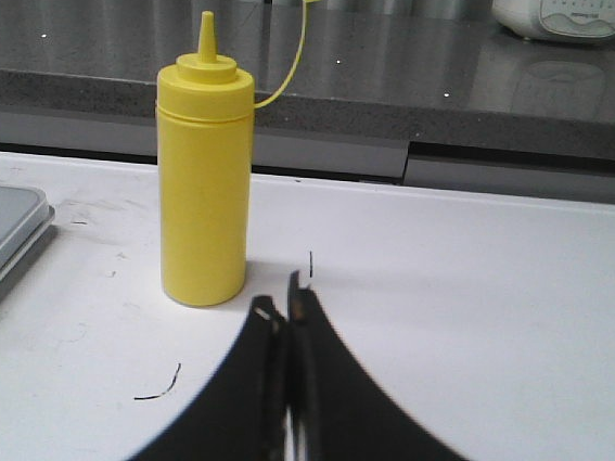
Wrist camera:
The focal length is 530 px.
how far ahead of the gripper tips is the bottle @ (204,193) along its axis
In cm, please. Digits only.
22.3
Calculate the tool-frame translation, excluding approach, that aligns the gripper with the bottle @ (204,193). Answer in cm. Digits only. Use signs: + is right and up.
(-5.0, -5.3)
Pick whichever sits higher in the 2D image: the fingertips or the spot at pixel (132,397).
the fingertips
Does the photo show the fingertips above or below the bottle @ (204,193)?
below
